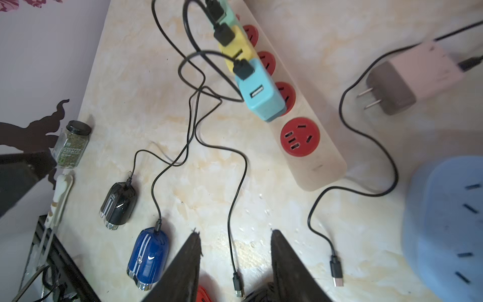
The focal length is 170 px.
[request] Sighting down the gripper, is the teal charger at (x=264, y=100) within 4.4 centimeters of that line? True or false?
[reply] False.
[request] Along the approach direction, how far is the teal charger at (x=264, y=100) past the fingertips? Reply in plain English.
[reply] Around 7.6 centimeters to go.
